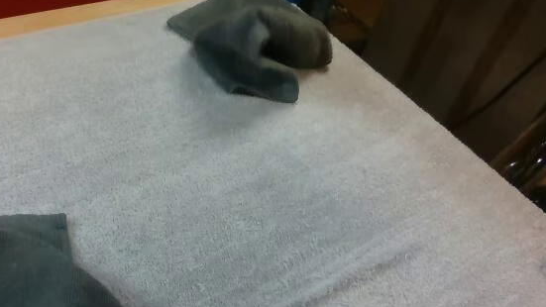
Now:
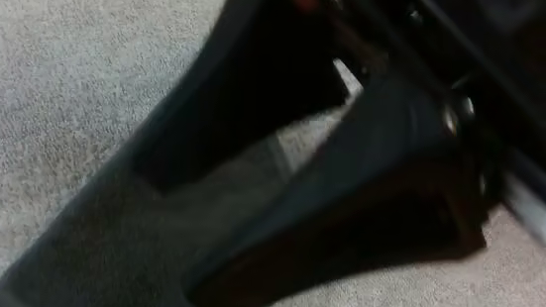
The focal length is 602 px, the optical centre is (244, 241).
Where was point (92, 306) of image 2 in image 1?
out of view
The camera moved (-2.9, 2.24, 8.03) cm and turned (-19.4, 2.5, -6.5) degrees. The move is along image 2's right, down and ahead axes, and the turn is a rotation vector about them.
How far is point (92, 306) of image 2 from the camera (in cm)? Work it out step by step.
Same point in image 1: out of view, so can't triangulate
Depth ≈ 26.1 cm
